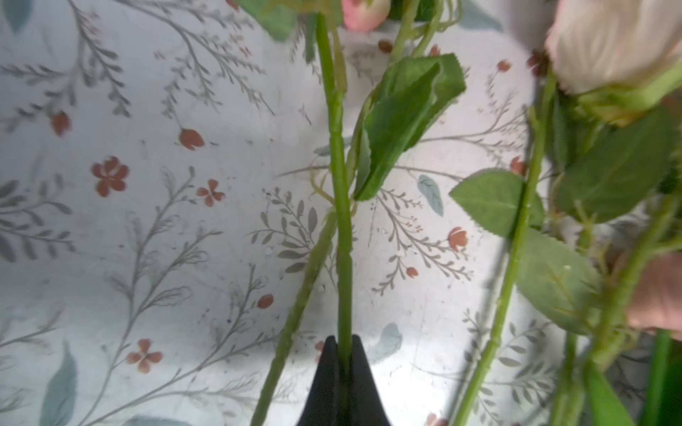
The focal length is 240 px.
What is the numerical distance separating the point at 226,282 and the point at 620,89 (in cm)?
20.1

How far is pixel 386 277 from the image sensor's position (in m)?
0.124

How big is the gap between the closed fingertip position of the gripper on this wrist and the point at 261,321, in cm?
4.4

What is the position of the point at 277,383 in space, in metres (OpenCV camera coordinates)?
(-0.031, 0.077, 0.115)

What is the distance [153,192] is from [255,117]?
0.192 feet

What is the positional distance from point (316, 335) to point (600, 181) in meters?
0.157

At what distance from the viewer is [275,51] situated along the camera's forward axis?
0.402ft

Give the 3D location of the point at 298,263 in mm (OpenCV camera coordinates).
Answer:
(-21, 24, 119)

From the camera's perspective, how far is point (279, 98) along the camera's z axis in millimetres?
122

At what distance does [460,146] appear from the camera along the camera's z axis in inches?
5.19

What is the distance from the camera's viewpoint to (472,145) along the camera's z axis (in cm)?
13.3

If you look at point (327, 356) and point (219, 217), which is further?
point (219, 217)

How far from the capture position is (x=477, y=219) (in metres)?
0.131

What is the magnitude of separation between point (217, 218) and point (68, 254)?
0.066 metres

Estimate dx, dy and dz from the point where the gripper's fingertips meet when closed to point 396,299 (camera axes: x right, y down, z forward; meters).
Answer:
(0.029, -0.008, 0.029)

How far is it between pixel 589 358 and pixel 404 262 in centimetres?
9.0

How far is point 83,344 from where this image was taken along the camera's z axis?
10.7 centimetres

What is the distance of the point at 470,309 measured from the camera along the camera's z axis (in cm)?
12.8

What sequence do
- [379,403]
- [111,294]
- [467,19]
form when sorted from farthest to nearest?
[467,19], [111,294], [379,403]

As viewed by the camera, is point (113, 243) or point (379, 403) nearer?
point (379, 403)

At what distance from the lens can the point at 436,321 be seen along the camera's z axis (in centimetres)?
12.6

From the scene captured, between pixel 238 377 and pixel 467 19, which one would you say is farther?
pixel 467 19

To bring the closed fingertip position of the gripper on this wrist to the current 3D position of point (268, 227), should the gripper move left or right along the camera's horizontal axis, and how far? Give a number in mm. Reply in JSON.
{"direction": "left", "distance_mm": 36}

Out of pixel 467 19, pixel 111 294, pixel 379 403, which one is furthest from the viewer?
pixel 467 19

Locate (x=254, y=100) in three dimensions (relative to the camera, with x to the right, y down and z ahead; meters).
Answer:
(-0.043, -0.053, 0.120)

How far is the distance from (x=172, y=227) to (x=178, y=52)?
81 millimetres

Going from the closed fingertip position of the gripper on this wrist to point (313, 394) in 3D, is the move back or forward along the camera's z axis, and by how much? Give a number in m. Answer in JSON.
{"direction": "back", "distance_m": 0.029}
